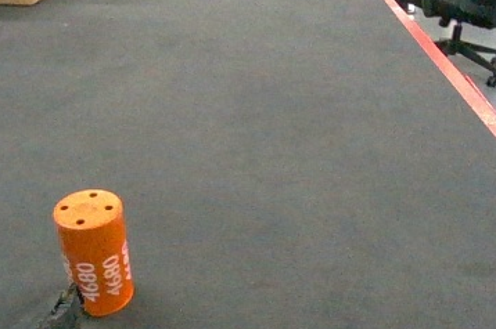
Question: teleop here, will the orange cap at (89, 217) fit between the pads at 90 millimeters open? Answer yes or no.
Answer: Yes

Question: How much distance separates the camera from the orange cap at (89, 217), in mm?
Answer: Maybe 364 millimeters.

